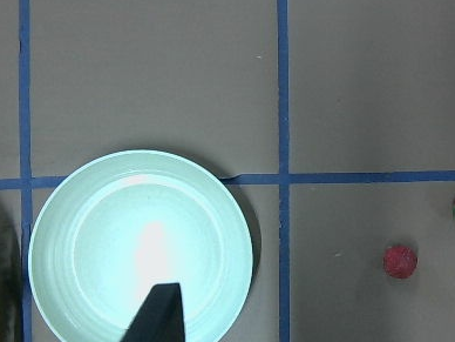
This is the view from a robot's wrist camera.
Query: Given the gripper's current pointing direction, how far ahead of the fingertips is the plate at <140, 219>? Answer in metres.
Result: 0.330
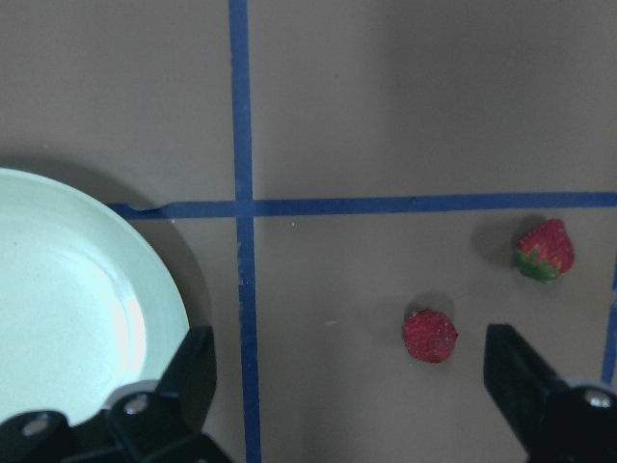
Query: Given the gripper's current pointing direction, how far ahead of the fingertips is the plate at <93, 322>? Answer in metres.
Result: 0.086
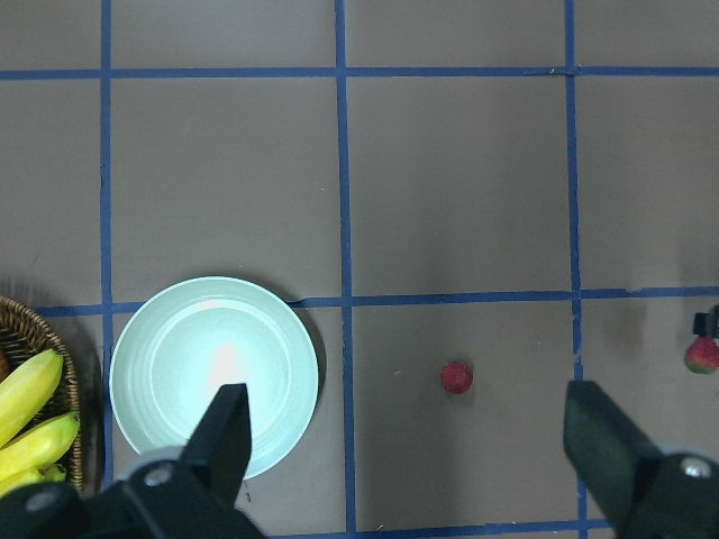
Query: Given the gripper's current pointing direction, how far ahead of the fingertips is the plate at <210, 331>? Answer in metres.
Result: 0.340
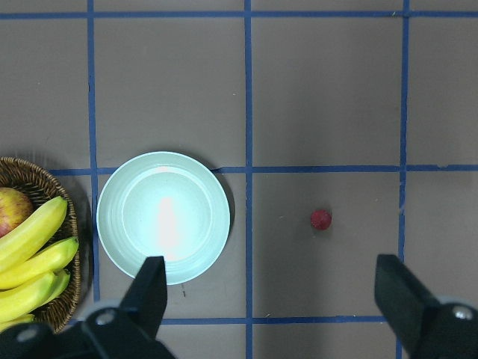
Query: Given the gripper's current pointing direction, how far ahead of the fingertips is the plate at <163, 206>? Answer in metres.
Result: 0.359
